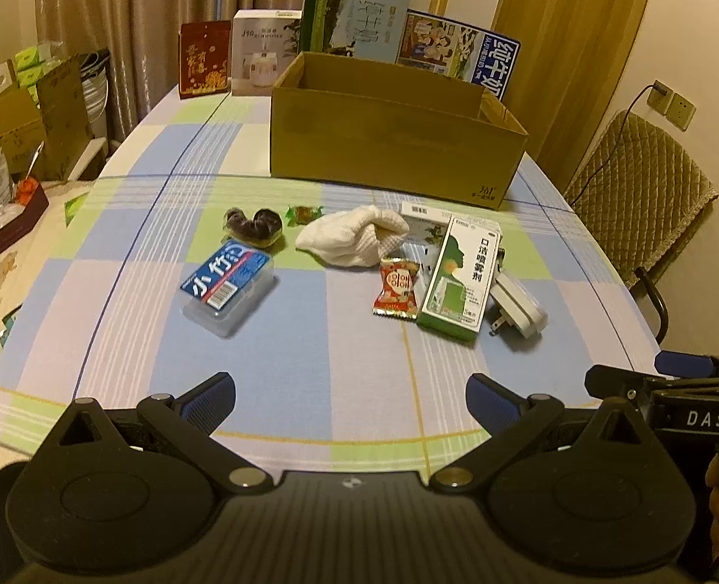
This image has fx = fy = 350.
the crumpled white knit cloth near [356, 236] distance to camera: 338 millimeters.
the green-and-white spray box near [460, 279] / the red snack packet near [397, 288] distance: 60 millimeters.
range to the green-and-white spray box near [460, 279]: 317 millimeters.
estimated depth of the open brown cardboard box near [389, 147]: 418 millimeters.
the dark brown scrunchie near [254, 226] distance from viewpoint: 330 millimeters.
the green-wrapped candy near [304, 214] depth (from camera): 391 millimeters.
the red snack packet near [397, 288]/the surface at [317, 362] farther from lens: The red snack packet near [397, 288].
